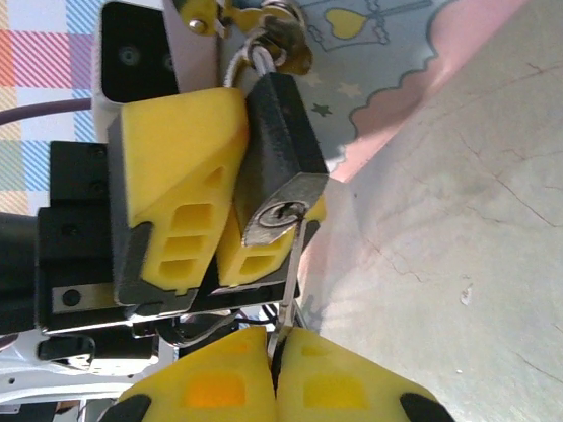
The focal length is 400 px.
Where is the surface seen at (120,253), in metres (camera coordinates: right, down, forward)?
(-0.044, 0.012, 0.108)

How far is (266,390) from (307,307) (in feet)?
1.280

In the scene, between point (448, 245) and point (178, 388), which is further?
point (448, 245)

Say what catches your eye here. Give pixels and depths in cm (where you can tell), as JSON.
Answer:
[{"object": "table", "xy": [476, 219], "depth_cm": 16.7}, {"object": "key", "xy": [282, 305]}, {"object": "tin", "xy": [415, 16]}]

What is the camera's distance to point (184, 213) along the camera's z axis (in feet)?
0.332

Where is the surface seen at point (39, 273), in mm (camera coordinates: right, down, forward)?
(-85, 22, 137)

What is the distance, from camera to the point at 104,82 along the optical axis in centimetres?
15.6

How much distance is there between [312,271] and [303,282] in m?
0.041

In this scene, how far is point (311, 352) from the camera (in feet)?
0.257

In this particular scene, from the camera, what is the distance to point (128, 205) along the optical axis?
0.313 ft

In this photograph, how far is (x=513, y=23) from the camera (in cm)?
14.4

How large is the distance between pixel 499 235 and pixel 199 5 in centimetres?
13.3

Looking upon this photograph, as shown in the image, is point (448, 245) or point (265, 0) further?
point (448, 245)

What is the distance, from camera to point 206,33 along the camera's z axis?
0.107 metres

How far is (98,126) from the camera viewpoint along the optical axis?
0.170m

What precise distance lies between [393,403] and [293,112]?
0.187ft

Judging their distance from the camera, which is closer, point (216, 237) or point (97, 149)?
point (216, 237)

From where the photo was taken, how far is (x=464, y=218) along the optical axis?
0.573 feet
